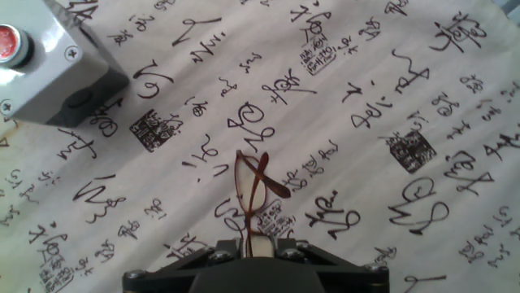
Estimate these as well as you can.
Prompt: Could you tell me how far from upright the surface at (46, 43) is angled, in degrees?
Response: 88

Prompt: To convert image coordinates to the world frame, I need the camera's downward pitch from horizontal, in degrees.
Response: 86

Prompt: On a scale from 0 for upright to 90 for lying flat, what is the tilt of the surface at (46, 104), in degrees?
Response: 1

